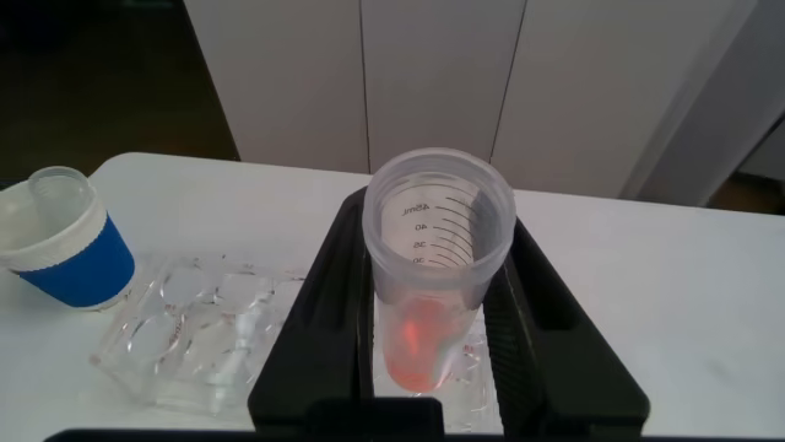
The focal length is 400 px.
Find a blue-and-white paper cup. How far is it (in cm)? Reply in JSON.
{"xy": [68, 240], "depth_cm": 26.5}
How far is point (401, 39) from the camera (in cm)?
101.0
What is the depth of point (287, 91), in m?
1.10
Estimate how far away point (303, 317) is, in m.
0.08
